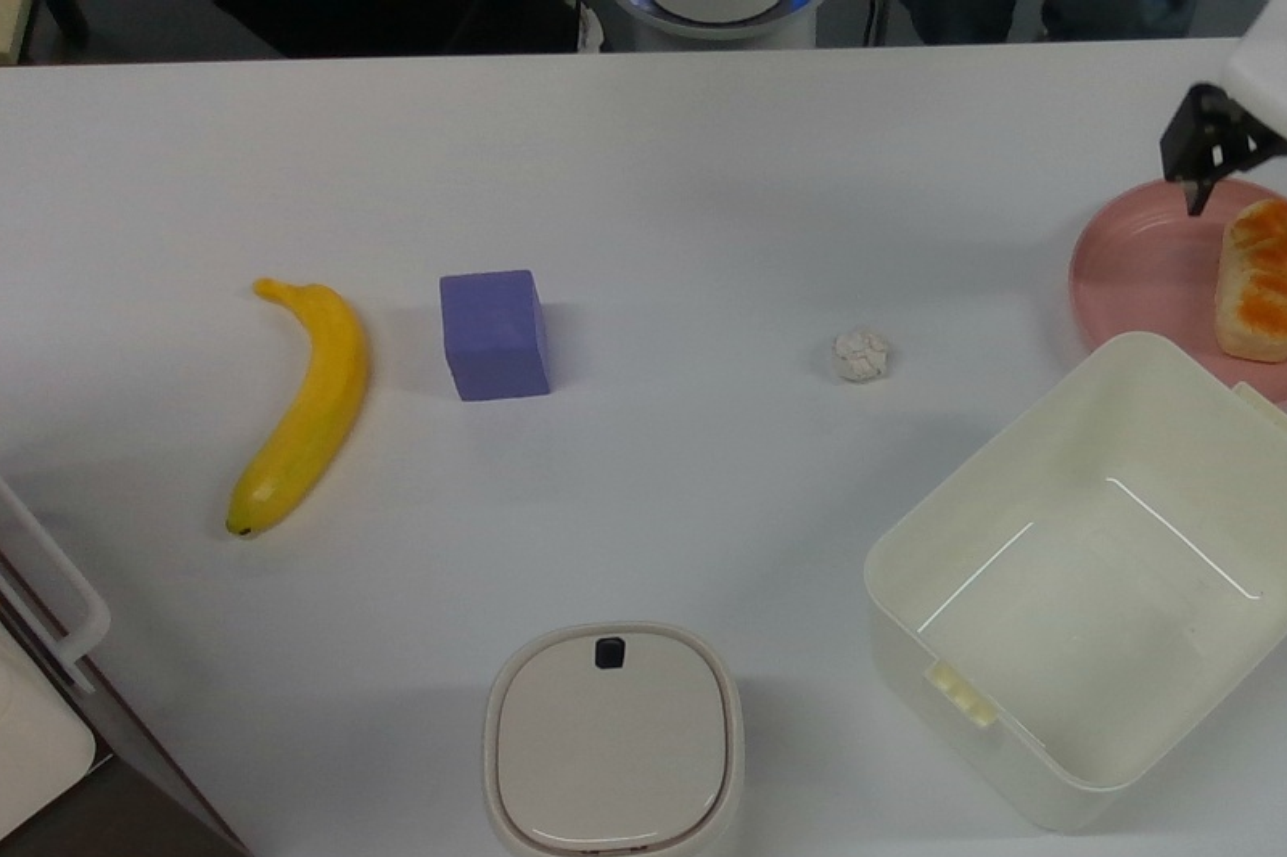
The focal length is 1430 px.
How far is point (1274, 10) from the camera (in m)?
0.694
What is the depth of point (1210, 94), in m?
0.797
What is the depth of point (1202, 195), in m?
0.869
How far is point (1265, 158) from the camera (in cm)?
82.2
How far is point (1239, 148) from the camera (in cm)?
83.0
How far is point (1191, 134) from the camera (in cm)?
80.9
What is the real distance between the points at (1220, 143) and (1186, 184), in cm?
3.3
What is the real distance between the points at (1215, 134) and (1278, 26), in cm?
11.3
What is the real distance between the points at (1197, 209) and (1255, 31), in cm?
19.4
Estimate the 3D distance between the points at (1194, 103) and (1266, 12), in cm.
10.8
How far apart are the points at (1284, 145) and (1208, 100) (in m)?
0.051
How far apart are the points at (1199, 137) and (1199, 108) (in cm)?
1.7
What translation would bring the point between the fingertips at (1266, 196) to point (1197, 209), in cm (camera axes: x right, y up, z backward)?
-4.5, -1.0, 0.9
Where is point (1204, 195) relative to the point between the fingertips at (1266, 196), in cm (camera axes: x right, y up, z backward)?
-4.6, -0.6, 2.5
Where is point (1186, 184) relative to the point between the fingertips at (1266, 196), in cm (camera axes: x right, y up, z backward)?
-5.5, 0.2, 2.1
